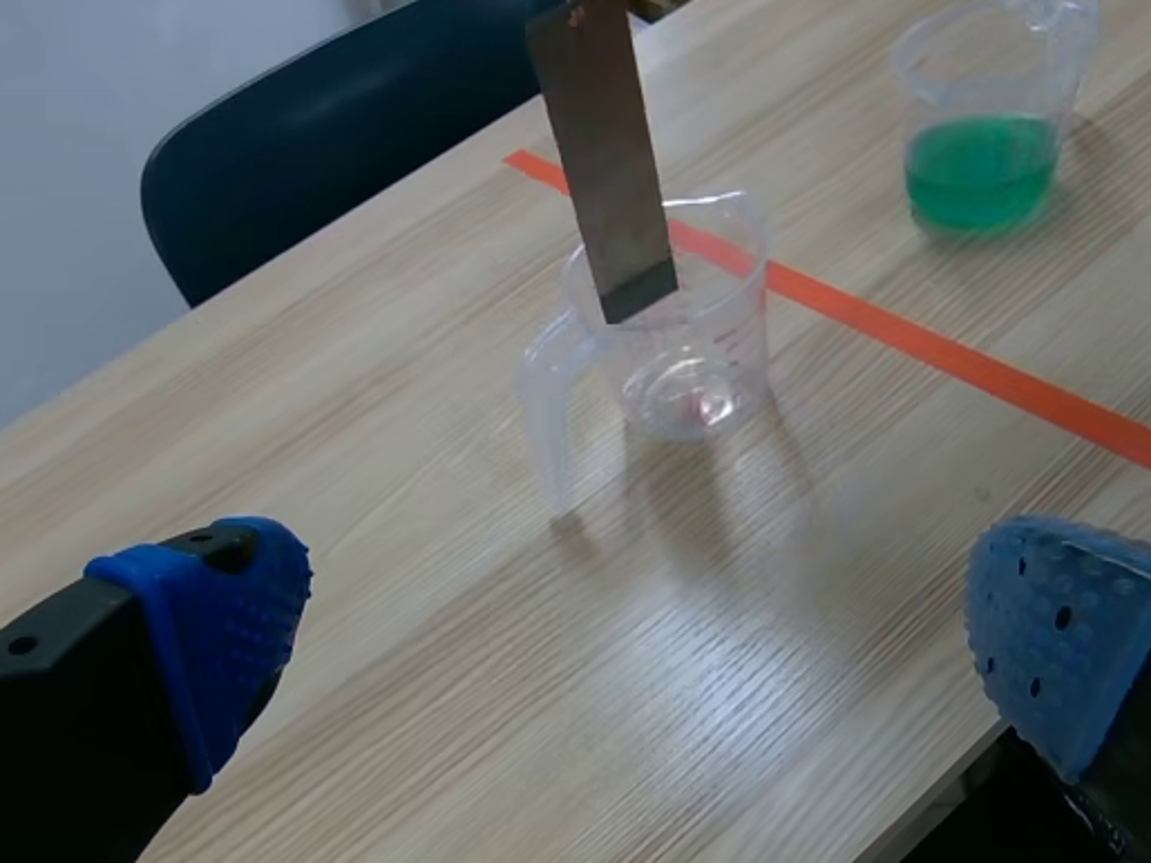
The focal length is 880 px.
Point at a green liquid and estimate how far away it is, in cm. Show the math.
Position in the image: (980, 173)
Opposite edges: (906, 173), (1053, 173)
Span in the image = 1053 - 906 = 147 px
True span ~ 7.3 cm
Distance from the camera = focal length * true span / span in the image = 880 * 7.3 / 147 = 43.7 cm
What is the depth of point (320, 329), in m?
0.591
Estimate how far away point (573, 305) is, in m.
0.391
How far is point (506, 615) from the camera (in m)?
0.396
